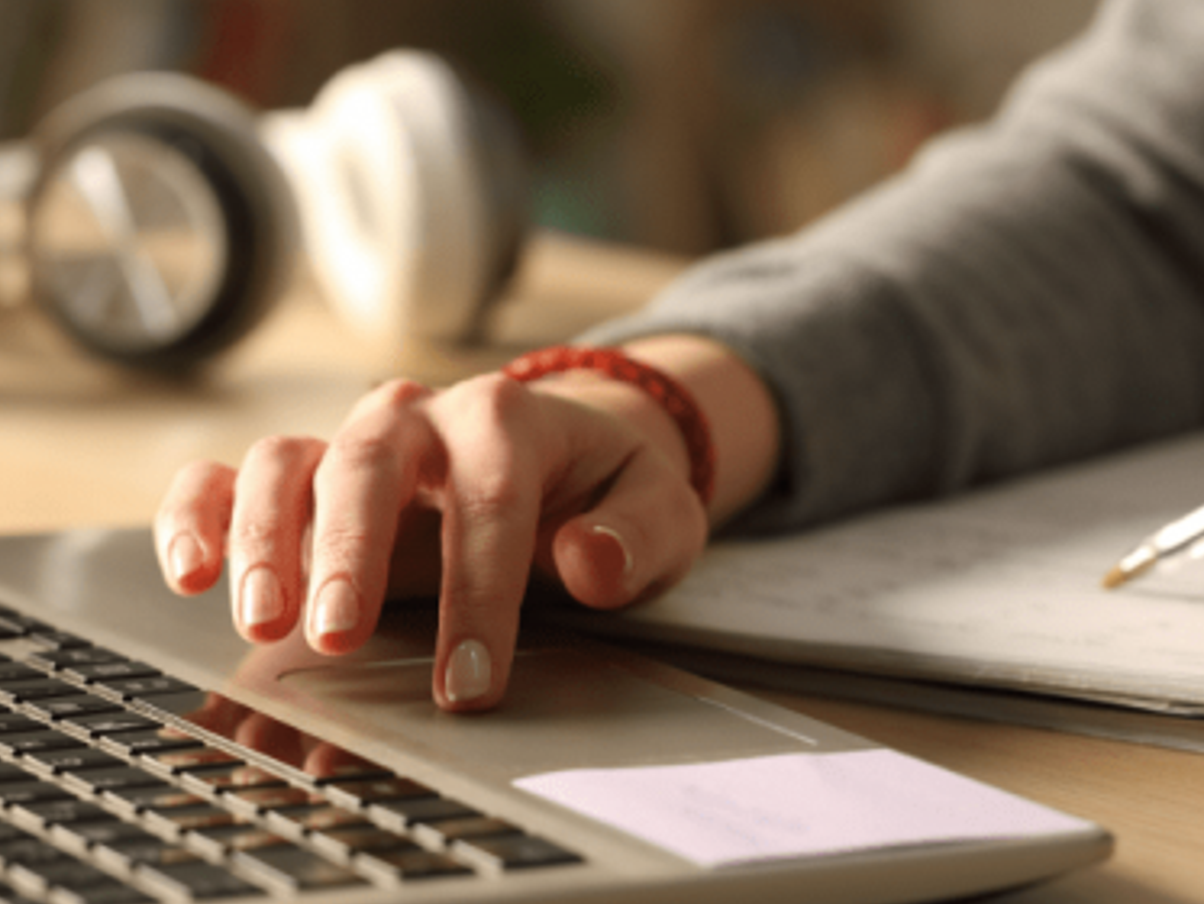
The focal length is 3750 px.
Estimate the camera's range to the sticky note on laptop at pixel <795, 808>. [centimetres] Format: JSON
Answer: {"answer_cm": 65.0}
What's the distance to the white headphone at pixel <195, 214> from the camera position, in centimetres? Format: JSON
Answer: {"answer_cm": 111.4}
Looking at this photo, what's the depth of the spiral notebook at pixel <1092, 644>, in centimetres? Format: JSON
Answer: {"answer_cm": 76.7}
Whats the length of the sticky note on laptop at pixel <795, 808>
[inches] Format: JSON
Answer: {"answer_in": 3.9}
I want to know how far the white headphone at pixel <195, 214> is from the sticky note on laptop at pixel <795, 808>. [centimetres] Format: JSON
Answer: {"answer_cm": 50.7}
